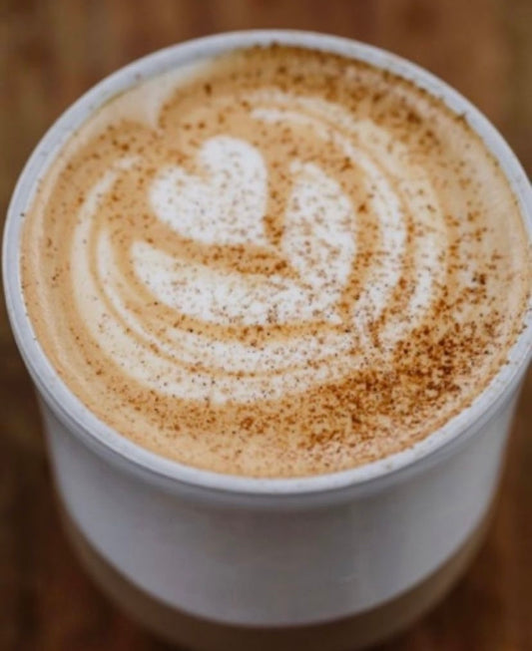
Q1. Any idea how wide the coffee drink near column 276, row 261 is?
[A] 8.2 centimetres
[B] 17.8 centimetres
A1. A

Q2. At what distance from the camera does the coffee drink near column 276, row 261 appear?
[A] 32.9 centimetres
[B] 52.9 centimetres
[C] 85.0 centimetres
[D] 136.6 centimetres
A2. A

